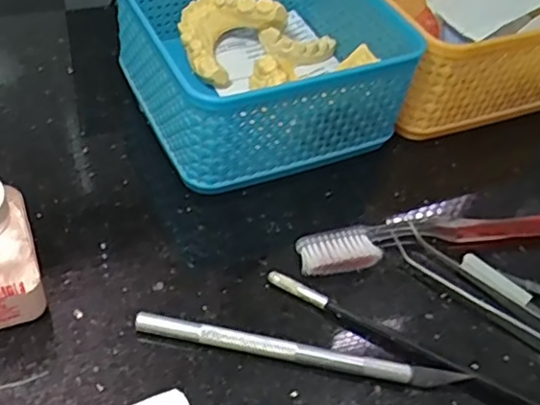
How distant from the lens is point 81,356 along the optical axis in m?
0.25

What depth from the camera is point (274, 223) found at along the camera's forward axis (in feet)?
1.02

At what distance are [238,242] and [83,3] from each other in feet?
0.73

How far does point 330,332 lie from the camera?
10.97 inches

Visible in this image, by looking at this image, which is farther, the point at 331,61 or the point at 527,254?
the point at 331,61

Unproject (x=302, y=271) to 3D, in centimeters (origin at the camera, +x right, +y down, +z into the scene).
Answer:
(1.4, 3.2, 29.0)

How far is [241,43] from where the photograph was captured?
0.39 meters

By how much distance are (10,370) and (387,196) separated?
20.8 centimetres

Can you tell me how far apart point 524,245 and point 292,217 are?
0.12 metres

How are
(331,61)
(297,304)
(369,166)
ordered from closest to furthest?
(297,304) < (369,166) < (331,61)

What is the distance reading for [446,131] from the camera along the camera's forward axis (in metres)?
0.37

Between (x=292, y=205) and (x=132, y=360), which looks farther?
(x=292, y=205)

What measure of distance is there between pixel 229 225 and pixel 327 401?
9.7cm

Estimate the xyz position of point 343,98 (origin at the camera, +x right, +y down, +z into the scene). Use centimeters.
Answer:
(3.5, -5.1, 31.2)

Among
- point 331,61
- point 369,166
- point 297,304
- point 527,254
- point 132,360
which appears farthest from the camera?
point 331,61

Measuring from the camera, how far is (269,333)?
271 mm

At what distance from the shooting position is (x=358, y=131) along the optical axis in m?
0.34

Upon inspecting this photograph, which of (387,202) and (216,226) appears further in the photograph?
(387,202)

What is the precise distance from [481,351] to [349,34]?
0.20 metres

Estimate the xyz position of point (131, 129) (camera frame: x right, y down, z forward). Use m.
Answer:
(-0.077, -0.041, 0.343)

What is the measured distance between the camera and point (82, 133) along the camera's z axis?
0.34 meters

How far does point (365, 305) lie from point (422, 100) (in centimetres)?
12.3

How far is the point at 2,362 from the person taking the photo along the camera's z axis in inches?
9.65
